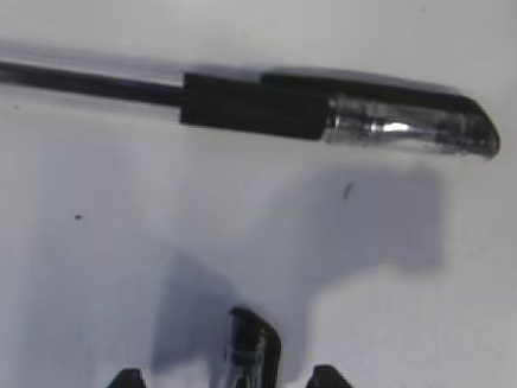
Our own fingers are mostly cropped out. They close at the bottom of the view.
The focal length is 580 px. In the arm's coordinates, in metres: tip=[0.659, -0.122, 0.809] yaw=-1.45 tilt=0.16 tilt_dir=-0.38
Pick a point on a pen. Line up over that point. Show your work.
Pen: at (246, 386)
Spot straight below the gripper: (219, 364)
Offset right in the picture ≈ 0.005 m
Offset up in the picture ≈ -0.005 m
Picture right, in the arm's axes = (cos(yaw), sin(yaw)) = (cos(-1.45), sin(-1.45)) = (0.121, -0.993)
Picture up, in the arm's axes = (-sin(yaw), cos(yaw)) = (0.993, 0.121)
Move = offset right * picture right + offset up * picture up = 0.005 * (0.121, -0.993) + (-0.005) * (0.993, 0.121) = (-0.004, -0.006) m
New position = tip + move = (0.659, -0.122) + (-0.004, -0.006) = (0.655, -0.128) m
Length of the move = sqrt((-0.004)^2 + (-0.006)^2) = 0.007 m
Lined up already (within 0.02 m)? 0.007 < 0.02, so yes
